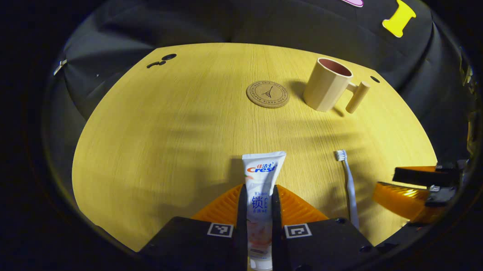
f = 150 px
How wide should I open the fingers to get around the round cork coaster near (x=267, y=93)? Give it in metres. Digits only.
0.088
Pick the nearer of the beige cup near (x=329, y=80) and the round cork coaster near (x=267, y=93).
beige cup
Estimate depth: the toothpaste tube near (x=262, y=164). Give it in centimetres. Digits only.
12.5
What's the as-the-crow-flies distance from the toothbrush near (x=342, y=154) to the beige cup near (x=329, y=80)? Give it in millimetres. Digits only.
144
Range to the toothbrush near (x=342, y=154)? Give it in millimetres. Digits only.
213
